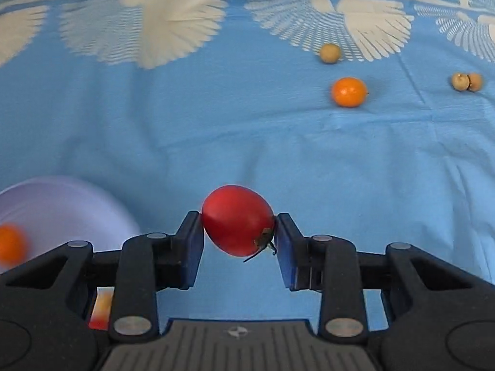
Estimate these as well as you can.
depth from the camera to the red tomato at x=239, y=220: 0.132 meters
